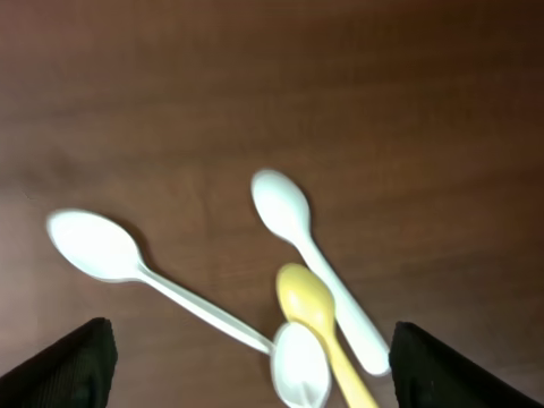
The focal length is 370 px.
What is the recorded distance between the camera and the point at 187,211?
0.839ft

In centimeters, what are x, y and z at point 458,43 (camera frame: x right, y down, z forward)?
(14.6, -12.6, 29.5)

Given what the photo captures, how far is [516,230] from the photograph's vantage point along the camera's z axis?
280 mm

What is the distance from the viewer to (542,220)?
0.929 feet

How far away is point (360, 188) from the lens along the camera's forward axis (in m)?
0.27

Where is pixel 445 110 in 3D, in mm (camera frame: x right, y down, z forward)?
(132, -71, 286)

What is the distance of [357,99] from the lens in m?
0.28

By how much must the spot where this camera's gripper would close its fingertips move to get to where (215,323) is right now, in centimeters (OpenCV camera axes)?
(-3.3, 4.6, 15.3)

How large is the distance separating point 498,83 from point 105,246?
317mm

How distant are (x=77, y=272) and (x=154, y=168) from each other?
3.47 inches

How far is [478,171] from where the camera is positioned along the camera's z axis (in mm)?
283

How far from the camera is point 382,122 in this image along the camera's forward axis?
279 millimetres

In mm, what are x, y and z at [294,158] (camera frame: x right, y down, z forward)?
(16, -33, 269)

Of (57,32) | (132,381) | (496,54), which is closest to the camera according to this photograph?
(132,381)

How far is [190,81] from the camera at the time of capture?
0.27 m

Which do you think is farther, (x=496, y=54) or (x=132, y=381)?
(x=496, y=54)

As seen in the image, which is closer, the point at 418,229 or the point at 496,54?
the point at 418,229

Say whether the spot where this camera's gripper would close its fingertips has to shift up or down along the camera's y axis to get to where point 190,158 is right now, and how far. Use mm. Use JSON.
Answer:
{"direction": "up", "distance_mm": 67}

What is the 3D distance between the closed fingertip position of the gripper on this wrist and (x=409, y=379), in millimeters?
38

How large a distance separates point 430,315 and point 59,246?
0.853 ft

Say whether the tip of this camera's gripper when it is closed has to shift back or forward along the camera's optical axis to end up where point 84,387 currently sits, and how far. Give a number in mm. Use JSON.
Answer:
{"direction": "back", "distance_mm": 17}

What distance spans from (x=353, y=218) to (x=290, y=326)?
8.8cm

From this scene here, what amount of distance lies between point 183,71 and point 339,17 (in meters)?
0.13

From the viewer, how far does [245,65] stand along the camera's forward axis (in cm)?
27.4

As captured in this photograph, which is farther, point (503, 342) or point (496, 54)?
point (496, 54)

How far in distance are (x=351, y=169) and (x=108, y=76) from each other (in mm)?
191

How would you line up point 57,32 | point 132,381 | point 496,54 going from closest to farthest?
point 132,381, point 57,32, point 496,54
